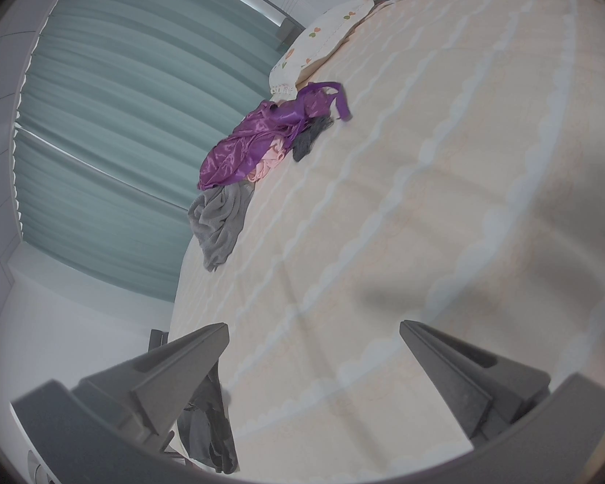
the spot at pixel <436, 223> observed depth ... 0.10 m.
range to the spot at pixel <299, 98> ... 0.31 m.
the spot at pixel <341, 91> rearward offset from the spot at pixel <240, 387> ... 0.04 m.
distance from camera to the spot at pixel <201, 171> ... 0.43 m.
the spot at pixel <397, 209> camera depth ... 0.13 m.
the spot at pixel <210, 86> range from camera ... 1.02 m.
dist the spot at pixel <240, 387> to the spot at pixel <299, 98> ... 0.49 m.
